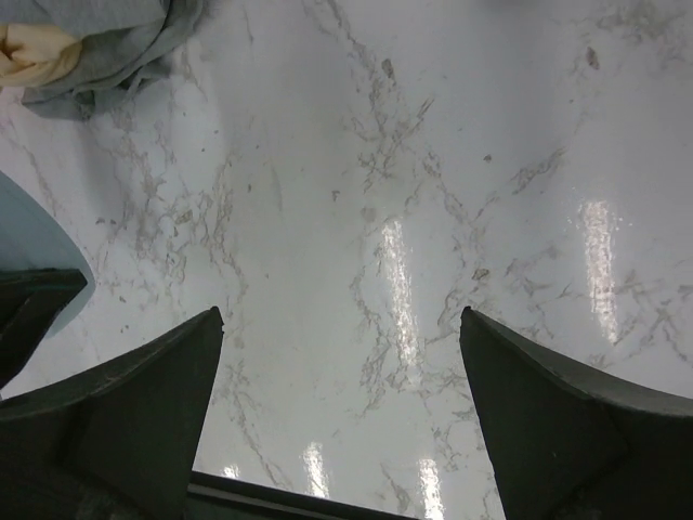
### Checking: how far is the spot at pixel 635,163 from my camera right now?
25.4 cm.

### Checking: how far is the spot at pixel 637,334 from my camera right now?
27.5 cm.

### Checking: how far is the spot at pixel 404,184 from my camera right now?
31.7 cm.

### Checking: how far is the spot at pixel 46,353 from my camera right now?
58.1 cm.

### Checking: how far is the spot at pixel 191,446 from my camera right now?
12.1 cm.

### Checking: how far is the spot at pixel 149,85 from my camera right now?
39.6 cm.

